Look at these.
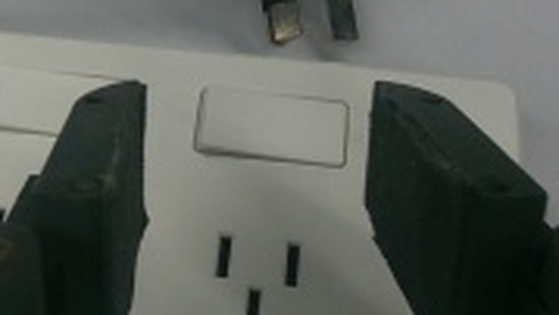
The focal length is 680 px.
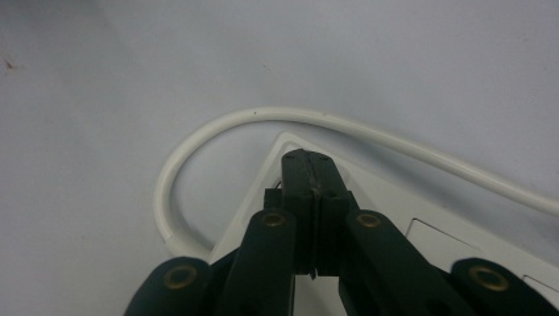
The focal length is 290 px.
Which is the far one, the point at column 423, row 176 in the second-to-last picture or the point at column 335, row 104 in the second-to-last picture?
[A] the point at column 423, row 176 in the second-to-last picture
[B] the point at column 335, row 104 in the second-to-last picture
B

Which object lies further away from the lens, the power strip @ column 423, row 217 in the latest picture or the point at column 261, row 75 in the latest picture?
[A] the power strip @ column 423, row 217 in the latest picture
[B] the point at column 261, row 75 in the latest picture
B

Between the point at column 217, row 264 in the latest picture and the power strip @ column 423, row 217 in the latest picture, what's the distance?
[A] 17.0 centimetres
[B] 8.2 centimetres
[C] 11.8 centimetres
B

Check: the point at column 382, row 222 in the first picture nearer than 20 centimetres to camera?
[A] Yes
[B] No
A

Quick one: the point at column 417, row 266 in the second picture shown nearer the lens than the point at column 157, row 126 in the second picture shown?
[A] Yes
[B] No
A

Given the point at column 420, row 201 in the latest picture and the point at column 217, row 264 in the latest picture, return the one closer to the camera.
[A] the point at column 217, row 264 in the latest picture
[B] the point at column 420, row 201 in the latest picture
A

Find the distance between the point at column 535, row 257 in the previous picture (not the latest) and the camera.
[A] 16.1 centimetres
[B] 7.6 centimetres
B

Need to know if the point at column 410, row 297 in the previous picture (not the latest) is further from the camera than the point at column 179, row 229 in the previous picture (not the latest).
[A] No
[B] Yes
A

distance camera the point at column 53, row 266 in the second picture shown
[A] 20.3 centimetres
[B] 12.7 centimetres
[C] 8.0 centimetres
B

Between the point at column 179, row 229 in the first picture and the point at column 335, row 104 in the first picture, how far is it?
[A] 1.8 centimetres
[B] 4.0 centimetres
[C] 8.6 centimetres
B

